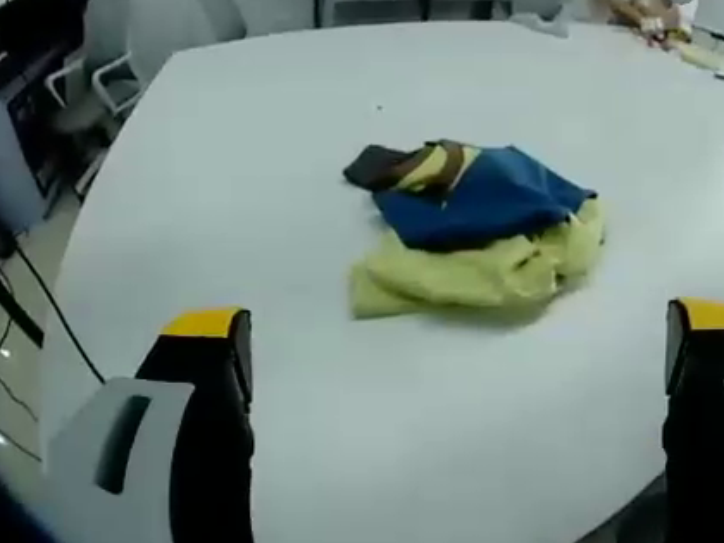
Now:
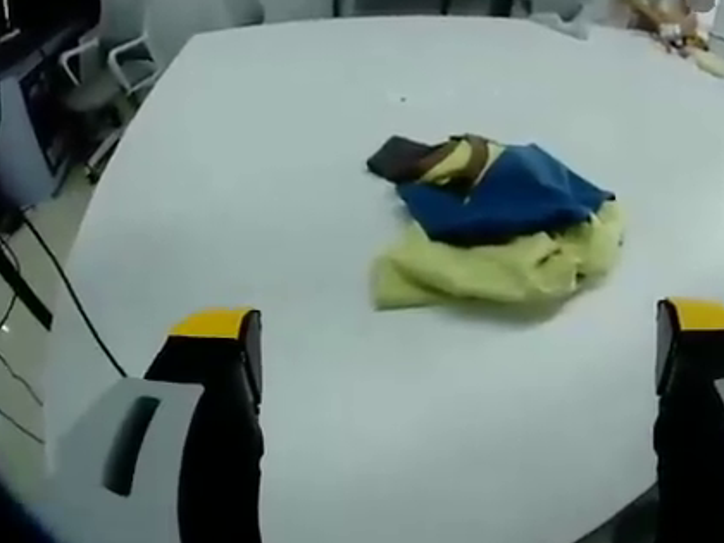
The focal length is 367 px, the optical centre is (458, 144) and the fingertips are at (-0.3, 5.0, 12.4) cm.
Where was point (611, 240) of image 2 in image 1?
[591, 239]
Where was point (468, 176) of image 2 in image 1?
[443, 182]
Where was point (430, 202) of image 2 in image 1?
[405, 209]
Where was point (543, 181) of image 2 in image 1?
[520, 183]
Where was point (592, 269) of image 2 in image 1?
[571, 270]
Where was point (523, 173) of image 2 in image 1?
[499, 175]
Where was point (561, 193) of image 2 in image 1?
[538, 195]
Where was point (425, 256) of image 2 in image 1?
[402, 264]
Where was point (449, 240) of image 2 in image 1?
[425, 247]
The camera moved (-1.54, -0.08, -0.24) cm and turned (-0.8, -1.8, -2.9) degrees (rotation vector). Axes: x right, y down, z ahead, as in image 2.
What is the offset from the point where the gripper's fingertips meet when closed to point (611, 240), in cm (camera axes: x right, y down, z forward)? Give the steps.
Same point in image 1: (591, 239)
Lens distortion: too large to triangulate
Estimated depth ≈ 32.6 cm
Right of the camera ≈ 14.9 cm
Down from the camera ≈ 9.4 cm
From the fingertips = (right, down, depth) - fingertips = (14.9, 9.4, 32.6) - (-0.3, 5.0, 12.4) = (15.2, 4.4, 20.2) cm
If I closed now, would that point be between the fingertips? no
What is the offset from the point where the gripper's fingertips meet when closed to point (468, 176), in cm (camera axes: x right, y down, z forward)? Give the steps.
Same point in image 1: (443, 182)
Lens distortion: small
Corrected for the turn = (443, 182) rotated by (0.8, 1.8, 2.9) degrees = (453, 176)
Shift in x = 453 - 468 = -15 px
Pixels from centre = 453 - 458 = -5 px
Depth = (focal length * move right - pixels from centre * move ahead) / shift = (367 * (-1.54) - (-5) * (-0.24)) / (-15) = (-565.18 - 1.2) / (-15) = -566.38 / (-15) = 37.8 cm
Right of the camera = (x - centre x) * depth / focal length = (468 - 458) * 37.8 / 367 = 1.0 cm
Down from the camera = (y - centre y) * depth / focal length = (176 - 144) * 37.8 / 367 = 3.3 cm
From the fingertips = (right, down, depth) - fingertips = (1.0, 3.3, 37.8) - (-0.3, 5.0, 12.4) = (1.3, -1.7, 25.4) cm
If I closed now, would that point be between the fingertips? no
